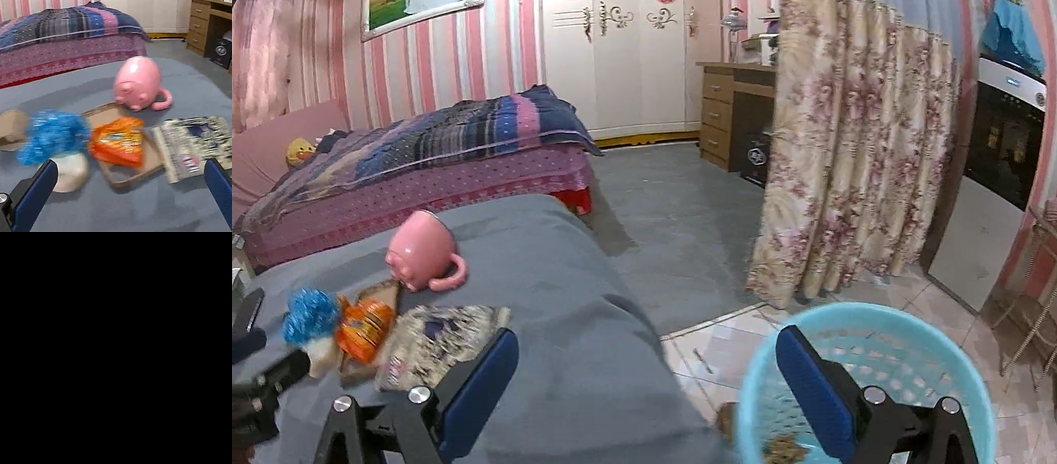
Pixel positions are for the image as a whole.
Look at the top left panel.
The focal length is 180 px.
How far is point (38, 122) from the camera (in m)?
0.178
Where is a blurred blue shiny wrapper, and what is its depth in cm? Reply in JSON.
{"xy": [56, 137], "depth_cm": 17.7}
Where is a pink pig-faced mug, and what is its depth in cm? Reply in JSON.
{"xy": [138, 84], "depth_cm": 26.7}
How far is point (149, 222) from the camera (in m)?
0.153
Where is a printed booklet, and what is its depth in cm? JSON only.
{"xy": [199, 147], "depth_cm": 20.9}
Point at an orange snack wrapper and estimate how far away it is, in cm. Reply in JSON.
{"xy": [119, 144], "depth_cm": 21.1}
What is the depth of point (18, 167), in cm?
19.8
